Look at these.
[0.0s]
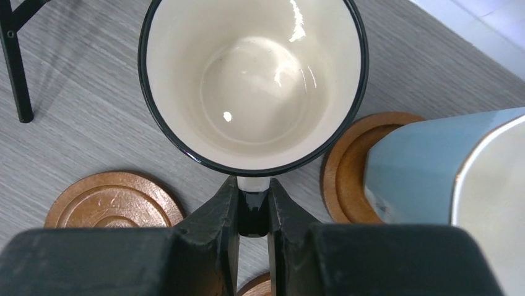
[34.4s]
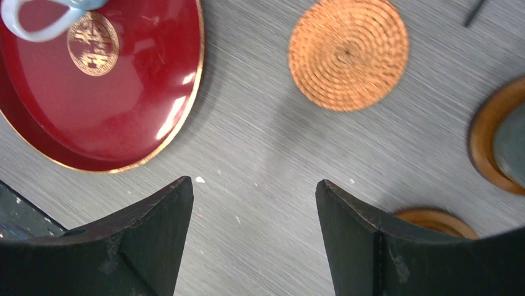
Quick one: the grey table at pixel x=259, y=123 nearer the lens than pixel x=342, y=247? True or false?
false

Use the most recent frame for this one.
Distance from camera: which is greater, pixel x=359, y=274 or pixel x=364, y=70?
pixel x=364, y=70

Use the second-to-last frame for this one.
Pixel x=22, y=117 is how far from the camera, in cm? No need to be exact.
~20 cm

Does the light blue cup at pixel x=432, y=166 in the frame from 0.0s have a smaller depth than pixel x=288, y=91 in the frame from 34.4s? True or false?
true

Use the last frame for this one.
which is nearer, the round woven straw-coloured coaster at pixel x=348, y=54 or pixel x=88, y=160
the round woven straw-coloured coaster at pixel x=348, y=54

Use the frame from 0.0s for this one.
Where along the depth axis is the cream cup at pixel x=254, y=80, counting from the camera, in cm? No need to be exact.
~13 cm

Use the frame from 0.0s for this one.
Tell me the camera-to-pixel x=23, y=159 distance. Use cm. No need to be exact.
~21 cm

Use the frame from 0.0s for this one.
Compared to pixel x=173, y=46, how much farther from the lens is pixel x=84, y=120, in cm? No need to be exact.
~10 cm

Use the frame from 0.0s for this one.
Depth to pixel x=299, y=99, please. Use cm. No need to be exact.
~12 cm

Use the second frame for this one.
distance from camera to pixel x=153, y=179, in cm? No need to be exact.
~33 cm

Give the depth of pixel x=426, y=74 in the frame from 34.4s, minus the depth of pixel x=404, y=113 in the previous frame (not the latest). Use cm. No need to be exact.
3 cm

